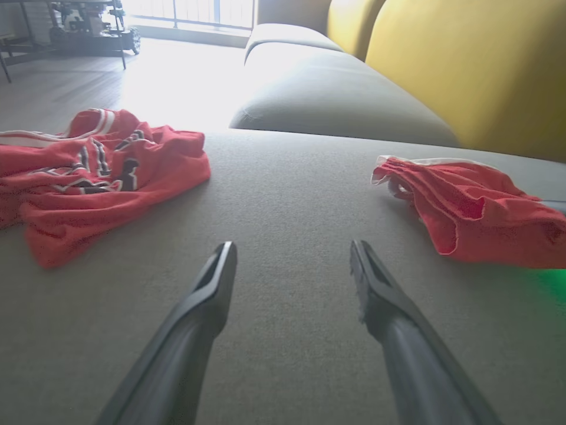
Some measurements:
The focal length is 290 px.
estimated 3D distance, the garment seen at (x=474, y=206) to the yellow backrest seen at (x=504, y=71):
58.2 cm.
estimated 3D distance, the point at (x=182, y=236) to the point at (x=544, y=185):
49.0 cm.
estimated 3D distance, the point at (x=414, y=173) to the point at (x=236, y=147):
23.0 cm.
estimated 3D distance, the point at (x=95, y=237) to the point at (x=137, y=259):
4.2 cm.
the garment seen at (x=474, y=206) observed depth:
21.9 cm.
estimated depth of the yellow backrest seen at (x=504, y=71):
58.9 cm.
